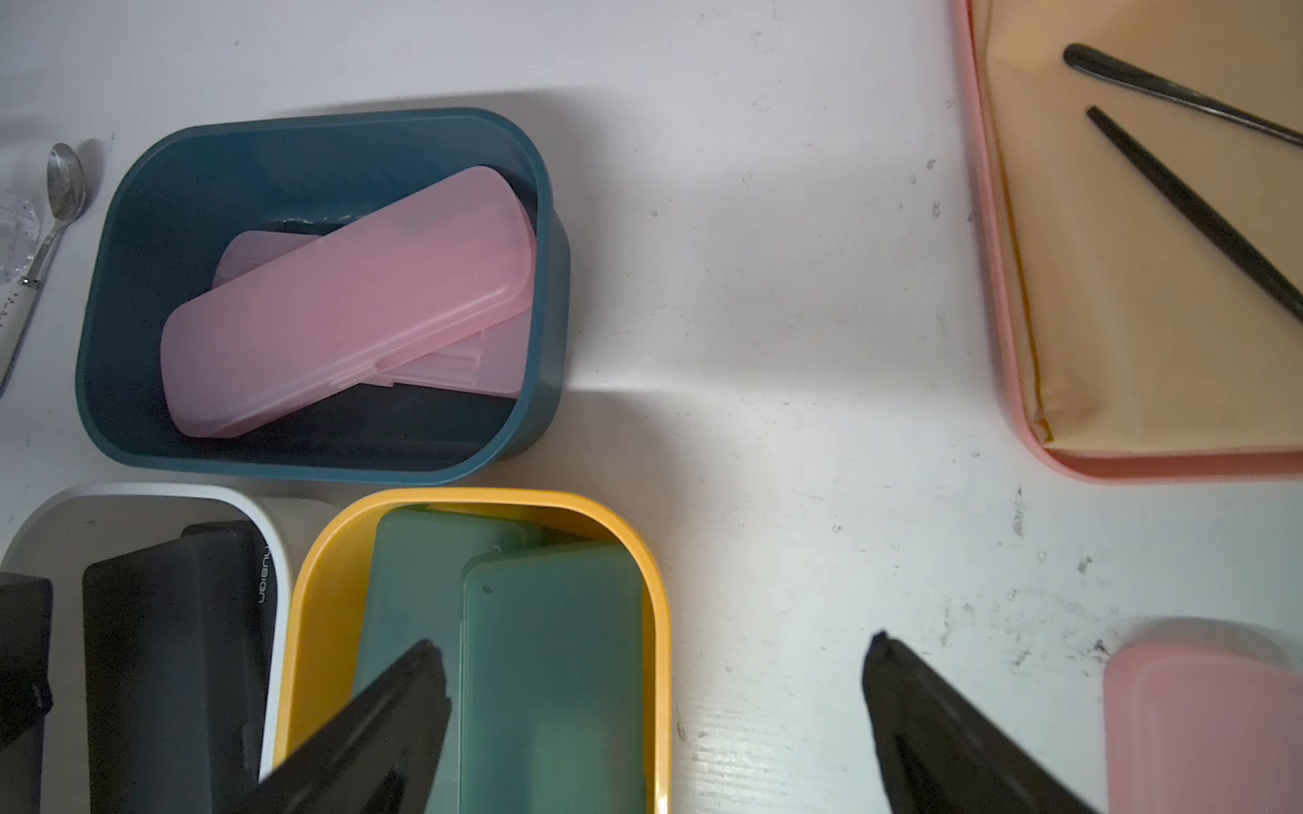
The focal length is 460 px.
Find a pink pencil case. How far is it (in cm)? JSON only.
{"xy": [395, 286], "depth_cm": 23.7}
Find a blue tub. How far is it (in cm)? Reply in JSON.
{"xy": [287, 173], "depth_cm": 27.0}
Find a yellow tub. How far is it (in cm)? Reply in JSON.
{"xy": [328, 606], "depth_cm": 20.2}
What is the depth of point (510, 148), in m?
0.219
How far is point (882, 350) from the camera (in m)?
0.237
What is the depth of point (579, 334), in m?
0.261
